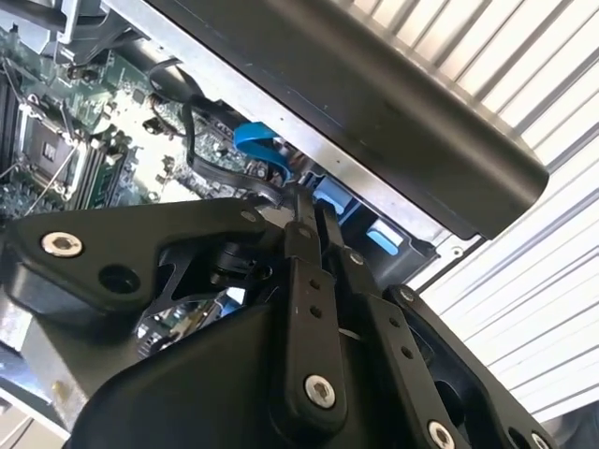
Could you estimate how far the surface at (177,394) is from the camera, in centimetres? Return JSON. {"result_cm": 6.1}
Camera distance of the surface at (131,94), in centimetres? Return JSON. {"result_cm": 33.6}
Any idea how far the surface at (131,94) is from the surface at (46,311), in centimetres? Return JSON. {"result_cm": 32.0}
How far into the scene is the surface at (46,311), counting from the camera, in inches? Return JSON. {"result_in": 2.6}
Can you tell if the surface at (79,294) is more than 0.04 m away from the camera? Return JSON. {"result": true}
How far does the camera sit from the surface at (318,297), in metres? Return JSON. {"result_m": 0.089}
